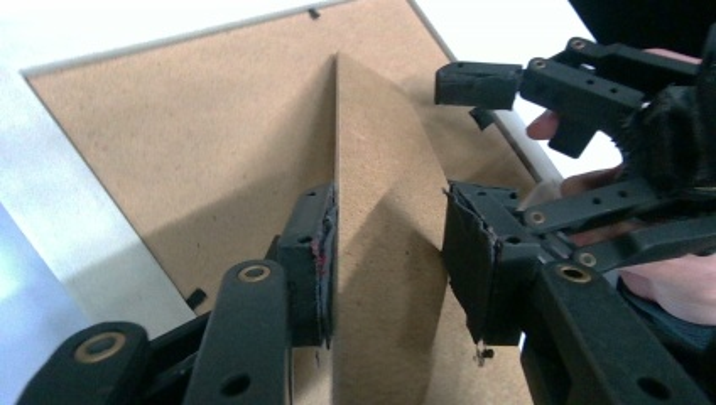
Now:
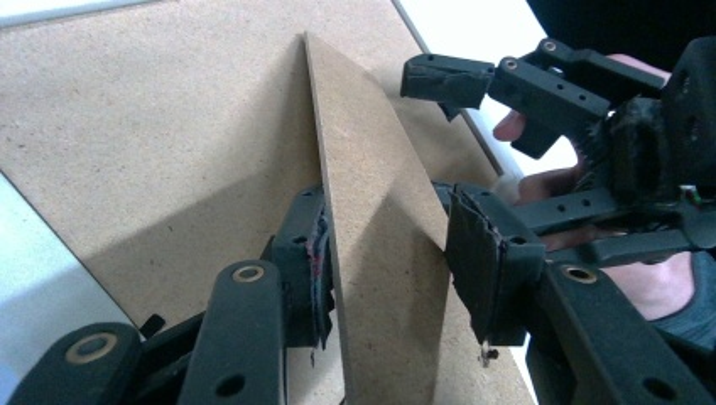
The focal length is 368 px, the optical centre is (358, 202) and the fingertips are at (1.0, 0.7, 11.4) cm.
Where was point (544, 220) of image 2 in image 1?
[577, 214]
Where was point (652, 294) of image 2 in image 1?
[713, 293]
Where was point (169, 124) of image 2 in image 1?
[217, 132]
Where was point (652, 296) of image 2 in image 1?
[713, 295]
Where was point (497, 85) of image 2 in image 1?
[527, 85]
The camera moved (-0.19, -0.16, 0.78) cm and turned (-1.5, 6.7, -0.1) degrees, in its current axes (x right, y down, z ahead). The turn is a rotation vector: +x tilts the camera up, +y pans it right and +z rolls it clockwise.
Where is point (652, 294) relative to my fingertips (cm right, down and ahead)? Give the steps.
Same point in image 1: (713, 293)
Lens distortion: too large to triangulate
Depth: about 18.8 cm
Right of the camera: about 15.2 cm
Down from the camera: about 4.7 cm
From the fingertips = (right, down, depth) - fingertips = (15.2, 4.7, 18.8) - (1.0, 0.7, 11.4) = (14.2, 4.0, 7.4) cm
Between the fingers? no
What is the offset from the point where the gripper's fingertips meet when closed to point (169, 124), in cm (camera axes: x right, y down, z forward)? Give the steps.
Same point in image 1: (217, 132)
Lens distortion: small
Corrected for the turn = (217, 132) rotated by (1.5, -6.7, 0.1) degrees = (164, 118)
Shift in y = 118 - 124 = -6 px, too small to triangulate
Depth: about 13.7 cm
Right of the camera = (x - centre x) * depth / focal length = (169 - 358) * 13.7 / 368 = -7.0 cm
Down from the camera = (y - centre y) * depth / focal length = (124 - 202) * 13.7 / 368 = -2.9 cm
From the fingertips = (right, down, depth) - fingertips = (-7.0, -2.9, 13.7) - (1.0, 0.7, 11.4) = (-8.0, -3.6, 2.3) cm
Between the fingers? no
